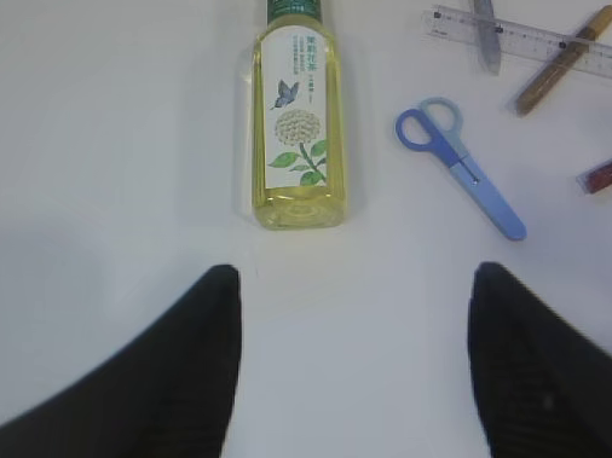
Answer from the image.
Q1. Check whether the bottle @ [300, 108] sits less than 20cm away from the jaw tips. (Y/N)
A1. N

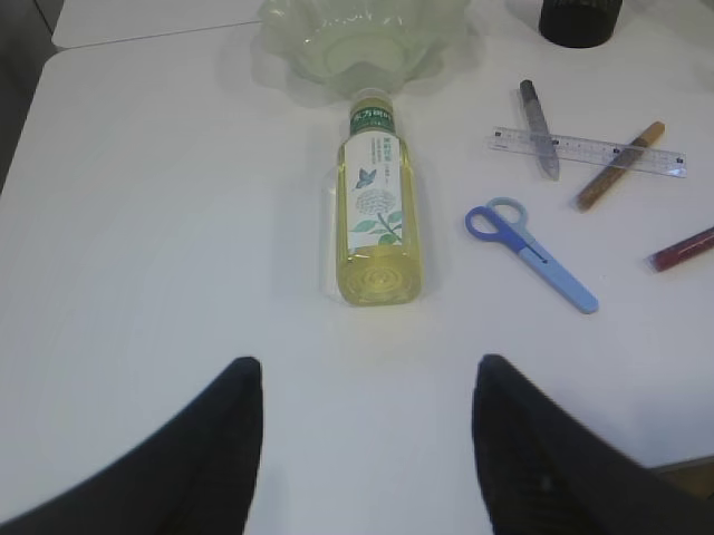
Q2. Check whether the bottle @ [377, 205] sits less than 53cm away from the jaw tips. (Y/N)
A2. Y

